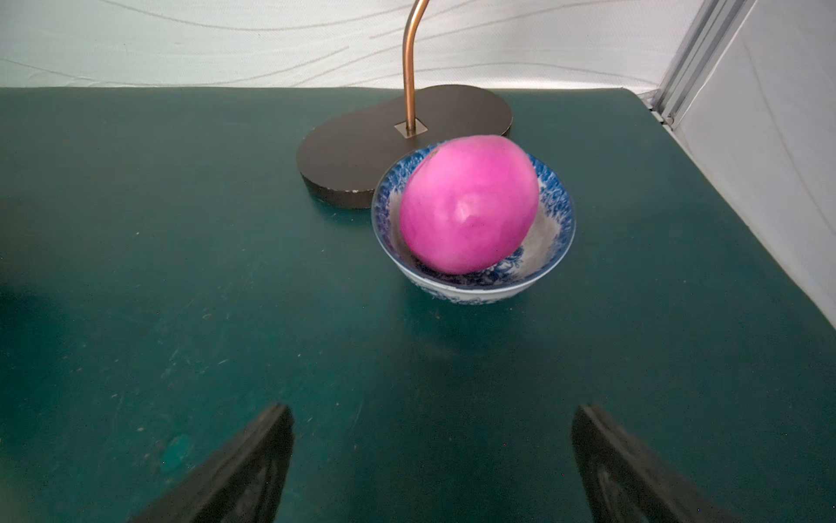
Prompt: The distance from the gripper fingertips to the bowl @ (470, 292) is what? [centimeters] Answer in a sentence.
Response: The bowl @ (470, 292) is located 7.0 centimetres from the end effector's fingertips.

